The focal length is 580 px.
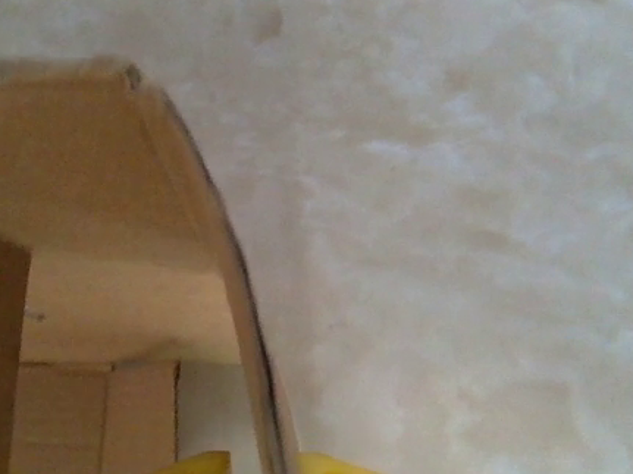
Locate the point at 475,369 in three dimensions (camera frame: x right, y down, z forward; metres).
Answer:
(0.052, 0.044, 0.194)

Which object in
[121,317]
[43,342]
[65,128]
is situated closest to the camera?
[65,128]

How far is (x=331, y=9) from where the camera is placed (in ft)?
0.799

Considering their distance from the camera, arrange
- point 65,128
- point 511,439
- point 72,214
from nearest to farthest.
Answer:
1. point 65,128
2. point 72,214
3. point 511,439

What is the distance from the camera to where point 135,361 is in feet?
0.622

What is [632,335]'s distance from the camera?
0.198 metres

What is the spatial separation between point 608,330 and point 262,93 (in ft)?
0.492

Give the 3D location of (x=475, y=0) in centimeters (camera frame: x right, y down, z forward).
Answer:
(6.4, -9.6, 24.5)

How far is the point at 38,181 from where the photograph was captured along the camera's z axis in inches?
2.90

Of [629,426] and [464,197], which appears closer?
[629,426]

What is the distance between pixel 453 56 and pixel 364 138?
5.0 cm

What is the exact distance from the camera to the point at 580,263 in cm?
20.7

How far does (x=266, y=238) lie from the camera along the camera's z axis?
0.209 metres

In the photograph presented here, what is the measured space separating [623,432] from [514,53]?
143 millimetres

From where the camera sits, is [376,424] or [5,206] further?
[376,424]

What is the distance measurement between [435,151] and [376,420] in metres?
0.100

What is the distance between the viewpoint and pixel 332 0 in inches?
9.64

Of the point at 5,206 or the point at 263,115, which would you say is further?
the point at 263,115

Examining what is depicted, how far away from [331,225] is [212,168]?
0.165 feet

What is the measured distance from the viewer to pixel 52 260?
0.335 feet

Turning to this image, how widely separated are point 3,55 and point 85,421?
15.9 centimetres

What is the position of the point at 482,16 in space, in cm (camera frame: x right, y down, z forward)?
(6.6, -8.8, 24.2)

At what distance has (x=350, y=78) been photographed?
232 millimetres
